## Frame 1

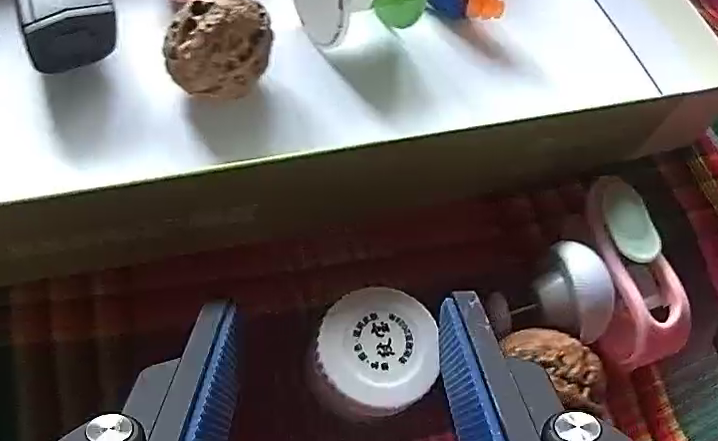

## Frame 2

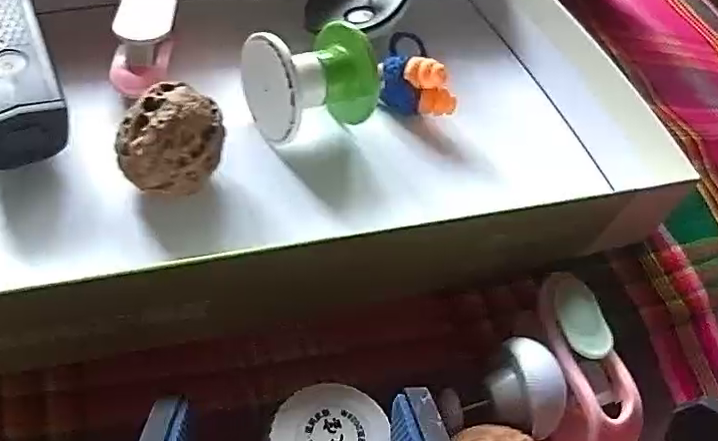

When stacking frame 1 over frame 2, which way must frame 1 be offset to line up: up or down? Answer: down
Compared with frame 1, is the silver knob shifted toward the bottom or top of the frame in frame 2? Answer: bottom
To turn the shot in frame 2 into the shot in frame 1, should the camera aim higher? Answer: no
